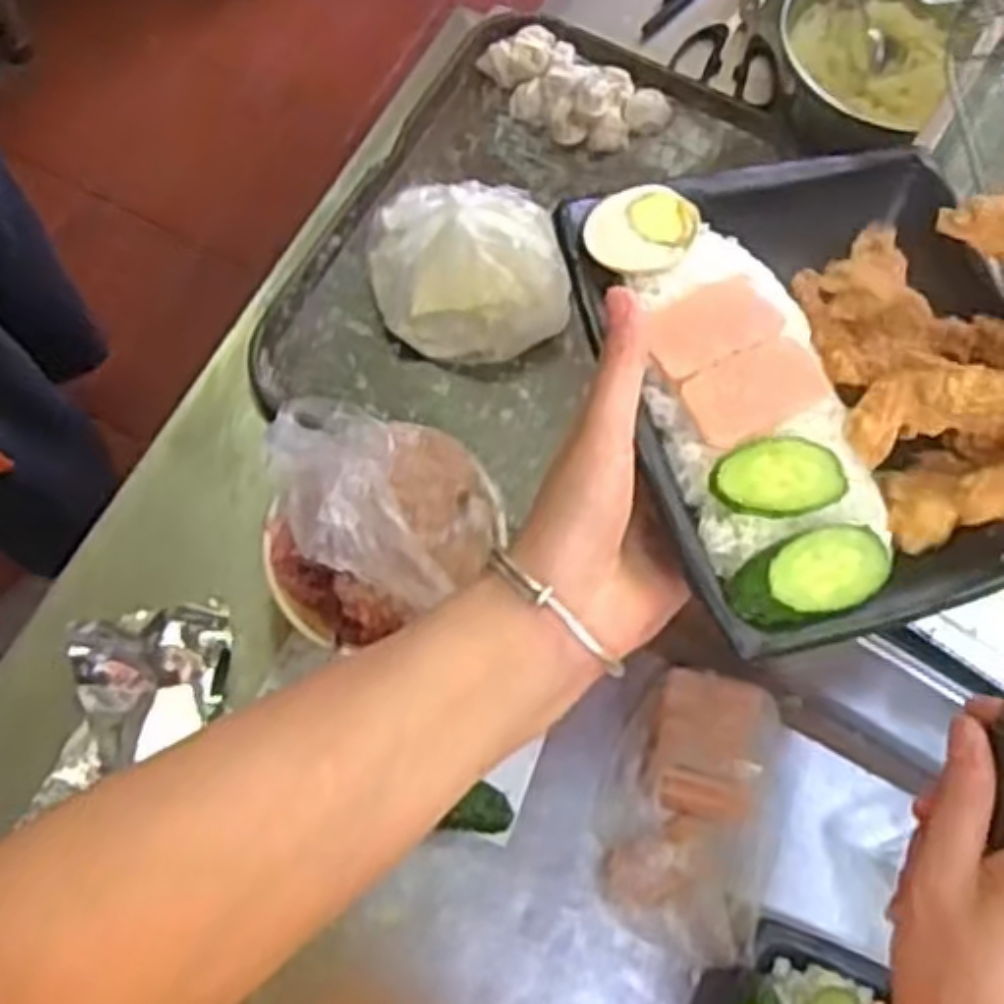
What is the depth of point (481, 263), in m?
0.80
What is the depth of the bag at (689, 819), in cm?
71.2
